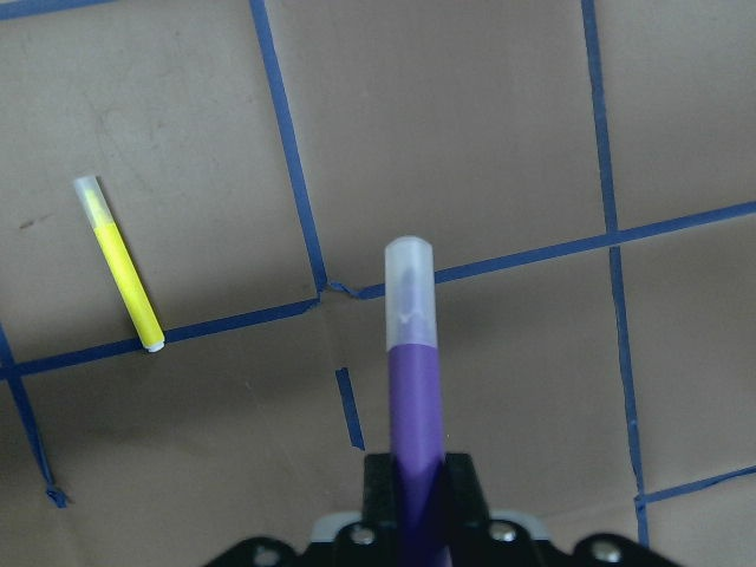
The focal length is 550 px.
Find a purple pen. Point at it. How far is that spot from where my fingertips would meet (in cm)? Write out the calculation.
Where the fingertips would meet: at (423, 482), depth ≈ 16.0 cm
Purple pen: at (410, 292), depth ≈ 17.8 cm
Ahead = object depth - fingertip depth = 17.8 - 16.0 = 1.8 cm
Right of the fingertips ≈ -0.3 cm
Down from the fingertips ≈ -5.5 cm
Total distance = sqrt(ahead^2 + right^2 + down^2) = sqrt(1.8^2 + (-0.3)^2 + (-5.5)^2) = 5.8 cm
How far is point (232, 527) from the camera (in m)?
0.451
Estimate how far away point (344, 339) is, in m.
0.433
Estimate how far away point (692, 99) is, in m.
0.433
